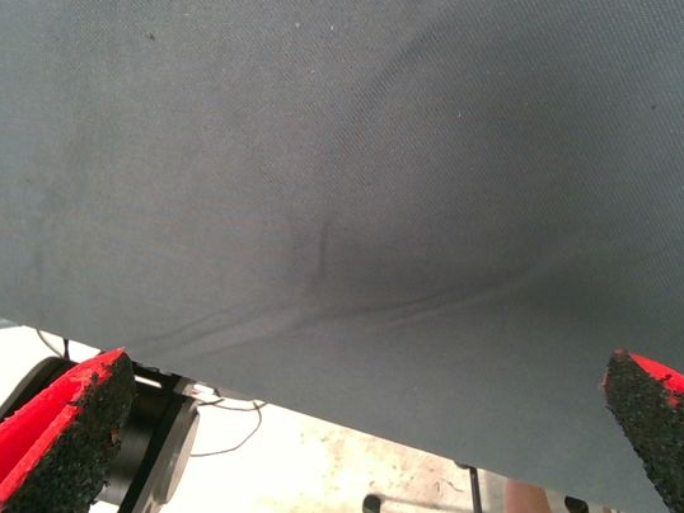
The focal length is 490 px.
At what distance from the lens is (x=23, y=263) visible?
212 millimetres

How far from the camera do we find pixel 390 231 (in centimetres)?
18.8

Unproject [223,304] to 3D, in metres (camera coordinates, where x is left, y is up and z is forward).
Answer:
(0.052, -0.021, 0.213)

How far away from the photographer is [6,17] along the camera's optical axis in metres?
0.16

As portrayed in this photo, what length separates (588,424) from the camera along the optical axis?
22.5 centimetres

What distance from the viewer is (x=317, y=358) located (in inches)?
8.78

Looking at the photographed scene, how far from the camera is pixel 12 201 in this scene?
7.74 inches

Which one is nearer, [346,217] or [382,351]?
[346,217]

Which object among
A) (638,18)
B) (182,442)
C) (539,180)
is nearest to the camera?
(638,18)

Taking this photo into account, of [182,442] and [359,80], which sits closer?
[359,80]

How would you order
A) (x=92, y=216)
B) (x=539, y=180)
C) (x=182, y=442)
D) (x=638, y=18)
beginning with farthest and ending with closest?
1. (x=182, y=442)
2. (x=92, y=216)
3. (x=539, y=180)
4. (x=638, y=18)

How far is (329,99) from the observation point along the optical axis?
0.17m

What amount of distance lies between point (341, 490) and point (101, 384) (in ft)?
6.13

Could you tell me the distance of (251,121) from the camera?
172 mm

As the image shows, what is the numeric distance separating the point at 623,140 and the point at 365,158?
0.282 feet

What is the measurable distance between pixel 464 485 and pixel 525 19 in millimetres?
1784

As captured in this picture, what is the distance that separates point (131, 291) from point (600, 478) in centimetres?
23.9

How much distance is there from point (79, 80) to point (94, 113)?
1.2 cm

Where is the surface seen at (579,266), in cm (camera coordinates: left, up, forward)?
(-9.0, -0.4, 18.8)

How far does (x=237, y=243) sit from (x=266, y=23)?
8.3 centimetres

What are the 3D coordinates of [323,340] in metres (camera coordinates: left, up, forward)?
(0.008, -0.037, 0.218)

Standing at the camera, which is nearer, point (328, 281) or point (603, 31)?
point (603, 31)

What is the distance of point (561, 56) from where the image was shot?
153 millimetres
